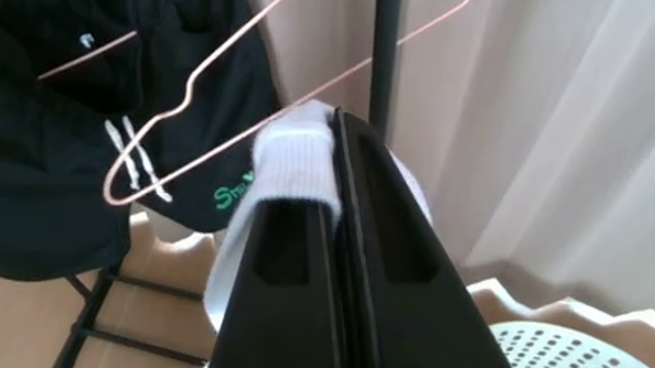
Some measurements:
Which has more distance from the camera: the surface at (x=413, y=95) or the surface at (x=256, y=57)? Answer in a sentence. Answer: Of the two, the surface at (x=256, y=57) and the surface at (x=413, y=95), the farther is the surface at (x=413, y=95).
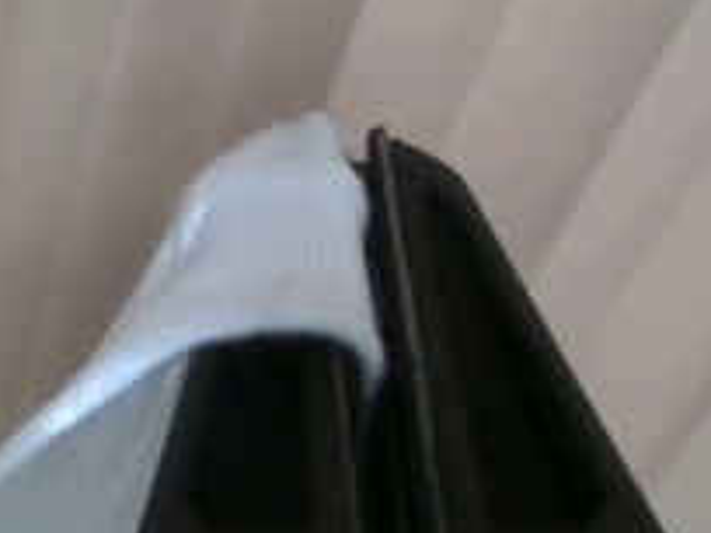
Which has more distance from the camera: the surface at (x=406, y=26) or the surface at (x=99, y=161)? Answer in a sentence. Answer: Of the two, the surface at (x=99, y=161) and the surface at (x=406, y=26), the farther is the surface at (x=99, y=161).
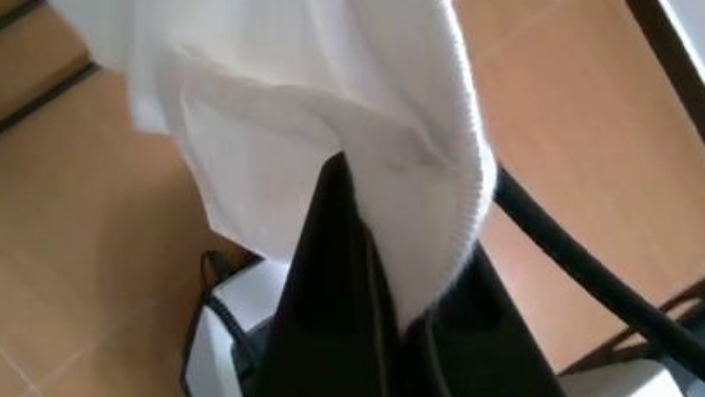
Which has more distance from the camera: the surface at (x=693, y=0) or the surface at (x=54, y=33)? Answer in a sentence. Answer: Of the two, the surface at (x=54, y=33) and the surface at (x=693, y=0), the farther is the surface at (x=693, y=0).
